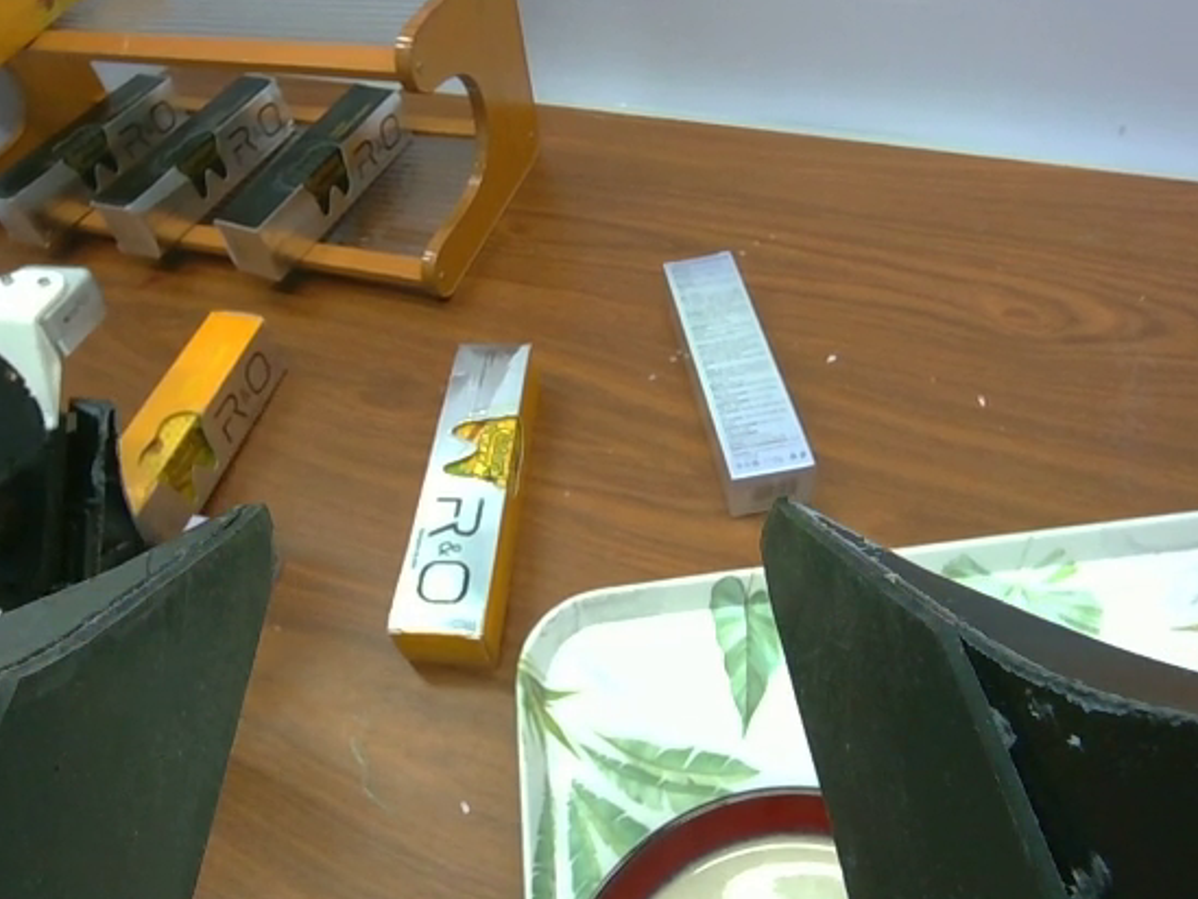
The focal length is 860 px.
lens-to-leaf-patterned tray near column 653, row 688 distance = 0.41 m.
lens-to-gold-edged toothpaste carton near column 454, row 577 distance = 0.42 m.
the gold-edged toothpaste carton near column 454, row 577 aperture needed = 0.05 m.
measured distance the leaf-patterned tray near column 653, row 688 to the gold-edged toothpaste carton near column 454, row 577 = 0.11 m.
